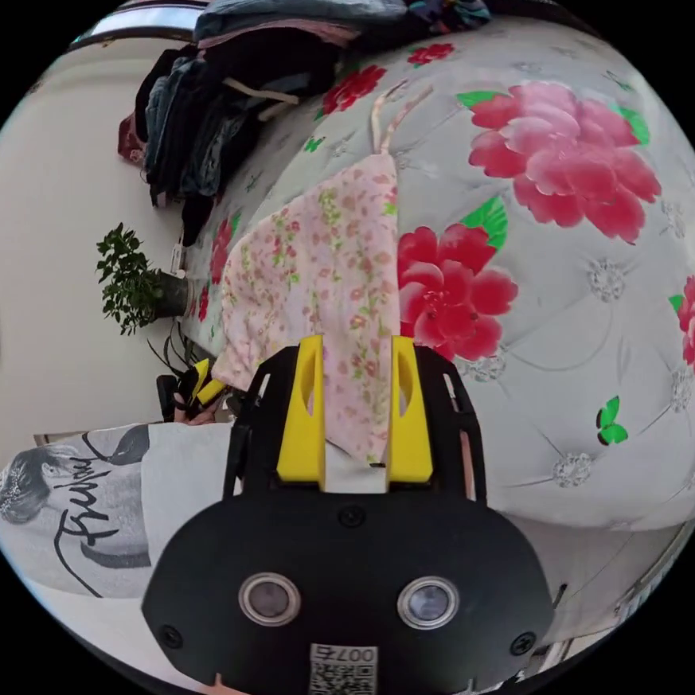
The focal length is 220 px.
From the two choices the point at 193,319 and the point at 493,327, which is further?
the point at 193,319

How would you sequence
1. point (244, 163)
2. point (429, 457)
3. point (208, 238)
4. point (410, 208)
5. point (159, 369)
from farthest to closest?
point (159, 369), point (208, 238), point (244, 163), point (410, 208), point (429, 457)

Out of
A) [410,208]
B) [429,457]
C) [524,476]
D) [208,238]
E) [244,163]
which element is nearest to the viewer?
[429,457]

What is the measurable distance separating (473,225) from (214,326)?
68.6cm

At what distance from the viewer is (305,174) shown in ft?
0.996

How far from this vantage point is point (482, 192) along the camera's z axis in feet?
0.455

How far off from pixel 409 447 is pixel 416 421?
0.011 meters

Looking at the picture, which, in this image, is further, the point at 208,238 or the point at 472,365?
the point at 208,238

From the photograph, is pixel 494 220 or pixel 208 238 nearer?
pixel 494 220

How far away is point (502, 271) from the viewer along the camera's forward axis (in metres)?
0.138

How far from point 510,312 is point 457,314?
0.140ft

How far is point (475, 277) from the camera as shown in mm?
155

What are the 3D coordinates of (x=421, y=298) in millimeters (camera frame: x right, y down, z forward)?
(65, -43, 187)

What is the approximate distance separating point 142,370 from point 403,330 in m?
1.526

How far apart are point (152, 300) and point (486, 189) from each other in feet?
3.679

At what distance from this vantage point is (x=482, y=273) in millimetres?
151

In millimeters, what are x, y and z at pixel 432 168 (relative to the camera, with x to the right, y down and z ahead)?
(82, -170, 164)

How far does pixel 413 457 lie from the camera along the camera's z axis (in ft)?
0.208

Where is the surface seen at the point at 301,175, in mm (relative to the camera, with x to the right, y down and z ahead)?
(-78, -293, 312)

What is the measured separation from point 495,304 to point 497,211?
7.8 cm

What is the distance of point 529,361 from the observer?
126 millimetres

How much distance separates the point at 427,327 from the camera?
0.184 meters

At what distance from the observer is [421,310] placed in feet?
0.613
